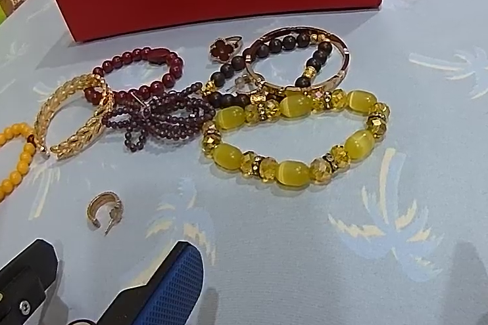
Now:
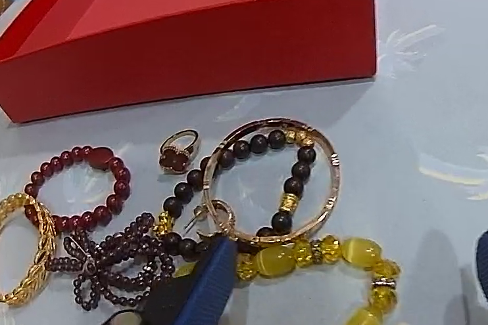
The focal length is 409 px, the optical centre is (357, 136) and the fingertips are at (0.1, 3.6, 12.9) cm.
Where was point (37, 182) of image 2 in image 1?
[99, 73]
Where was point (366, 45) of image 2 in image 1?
out of view
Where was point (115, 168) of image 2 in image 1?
[171, 59]
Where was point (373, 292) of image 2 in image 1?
[368, 122]
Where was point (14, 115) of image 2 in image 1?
[78, 33]
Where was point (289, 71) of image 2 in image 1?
out of view
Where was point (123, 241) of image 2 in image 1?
[173, 100]
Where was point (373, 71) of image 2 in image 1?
[378, 3]
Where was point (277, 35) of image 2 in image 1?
out of view
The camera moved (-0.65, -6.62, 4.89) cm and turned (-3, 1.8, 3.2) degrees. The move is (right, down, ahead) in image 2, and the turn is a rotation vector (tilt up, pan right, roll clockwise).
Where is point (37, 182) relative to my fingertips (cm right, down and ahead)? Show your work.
In image 1: (99, 73)
Lens distortion: too large to triangulate
Estimated depth ≈ 16.6 cm
Right of the camera ≈ -16.9 cm
Down from the camera ≈ 2.4 cm
From the fingertips = (right, down, depth) - fingertips = (-16.9, 2.4, 16.6) - (0.1, 3.6, 12.9) = (-17.0, -1.2, 3.7) cm
Would the fingertips close on that exact spot? no
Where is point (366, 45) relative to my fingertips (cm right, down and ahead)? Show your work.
In image 1: out of view, so can't triangulate
Estimated depth ≈ 18.0 cm
Right of the camera = (x - centre x) * depth / focal length = (366 - 357) * 18.0 / 409 = 0.4 cm
Down from the camera = (y - centre y) * depth / focal length = (45 - 136) * 18.0 / 409 = -4.0 cm
From the fingertips = (right, down, depth) - fingertips = (0.4, -4.0, 18.0) - (0.1, 3.6, 12.9) = (0.3, -7.6, 5.1) cm
Would the fingertips close on that exact spot? no
